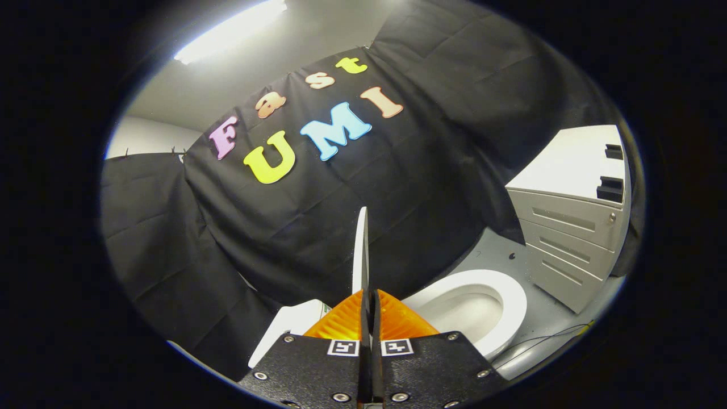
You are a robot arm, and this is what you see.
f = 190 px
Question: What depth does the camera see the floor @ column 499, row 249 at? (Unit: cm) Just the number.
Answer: 102.6

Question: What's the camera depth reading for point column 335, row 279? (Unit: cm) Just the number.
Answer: 105.0

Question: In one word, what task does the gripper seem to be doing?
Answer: Lid-moving

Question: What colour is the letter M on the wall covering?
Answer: Light blue

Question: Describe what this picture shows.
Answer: A fisheye view past a gripper with orange fingers shows a white toilet with its lid up, a white drawer cabinet on the right, and a black curtain with colourful letters reading "Fast UMI".

